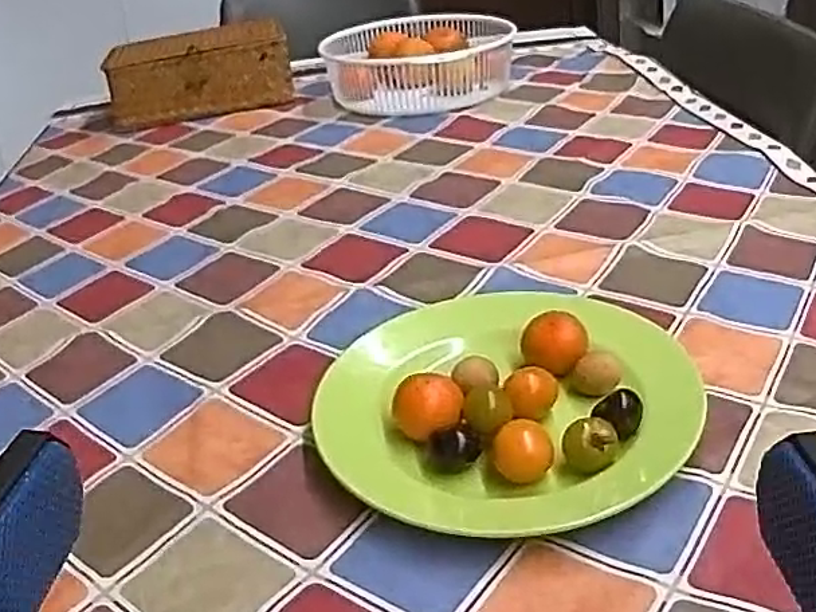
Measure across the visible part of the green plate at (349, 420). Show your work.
True span: about 21.6 cm
Opposite edges: (312, 415), (705, 415)
Apparent span = 705 - 312 = 393 px
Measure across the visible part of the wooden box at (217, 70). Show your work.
True span: about 24.7 cm
Opposite edges: (109, 88), (288, 59)
Apparent span = sqrt((288 - 109)^2 + (88 - 59)^2) = 181 px
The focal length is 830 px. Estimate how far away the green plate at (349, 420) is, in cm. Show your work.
Distance = focal length * true span / apparent span = 830 * 21.6 / 393 = 45.6 cm
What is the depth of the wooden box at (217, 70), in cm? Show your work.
Distance = focal length * true span / apparent span = 830 * 24.7 / 181 = 113.3 cm
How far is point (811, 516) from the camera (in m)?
0.095
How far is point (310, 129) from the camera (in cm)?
99.1
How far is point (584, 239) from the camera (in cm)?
65.5
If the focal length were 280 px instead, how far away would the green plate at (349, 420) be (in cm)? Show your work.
Distance = focal length * true span / apparent span = 280 * 21.6 / 393 = 15.4 cm
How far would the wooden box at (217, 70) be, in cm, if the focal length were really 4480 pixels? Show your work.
Distance = focal length * true span / apparent span = 4480 * 24.7 / 181 = 611.4 cm
